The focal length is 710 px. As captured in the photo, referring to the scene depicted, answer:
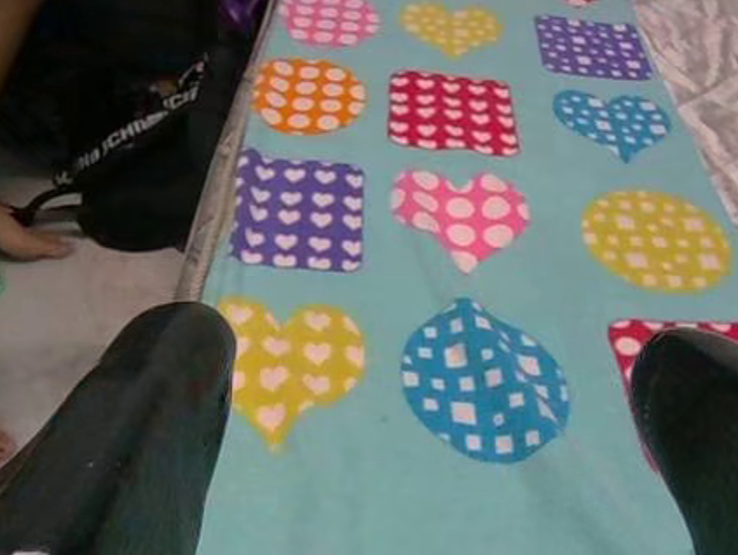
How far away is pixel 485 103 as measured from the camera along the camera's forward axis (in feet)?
2.53

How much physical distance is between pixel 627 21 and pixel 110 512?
3.312 feet

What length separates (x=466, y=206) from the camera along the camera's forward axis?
2.126 ft

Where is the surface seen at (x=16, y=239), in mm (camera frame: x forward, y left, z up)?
(1066, 523, 55)

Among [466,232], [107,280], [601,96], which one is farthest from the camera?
[107,280]

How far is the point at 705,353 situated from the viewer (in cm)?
8.5

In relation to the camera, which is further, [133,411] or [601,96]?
[601,96]

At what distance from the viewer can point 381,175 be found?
0.67 metres

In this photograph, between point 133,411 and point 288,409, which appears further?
point 288,409

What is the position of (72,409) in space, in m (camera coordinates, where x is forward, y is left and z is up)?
(0.071, 0.030, -0.013)

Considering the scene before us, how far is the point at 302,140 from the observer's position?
69.9 cm

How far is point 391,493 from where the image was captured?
0.44m

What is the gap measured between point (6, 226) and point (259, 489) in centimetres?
80.3

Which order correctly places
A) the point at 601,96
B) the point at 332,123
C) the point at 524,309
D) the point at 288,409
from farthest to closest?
the point at 601,96 > the point at 332,123 > the point at 524,309 > the point at 288,409

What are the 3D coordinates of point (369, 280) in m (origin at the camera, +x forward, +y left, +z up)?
(0.573, 0.000, -0.002)

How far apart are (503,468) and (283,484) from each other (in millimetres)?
142

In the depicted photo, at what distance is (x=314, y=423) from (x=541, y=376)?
17.0 centimetres

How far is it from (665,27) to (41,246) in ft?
3.12

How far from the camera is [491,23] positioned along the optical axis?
89.6 cm

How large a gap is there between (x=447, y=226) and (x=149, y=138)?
62.4 centimetres

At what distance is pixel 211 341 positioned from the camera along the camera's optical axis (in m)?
0.09

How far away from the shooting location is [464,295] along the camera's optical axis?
568mm

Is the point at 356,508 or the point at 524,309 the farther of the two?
the point at 524,309
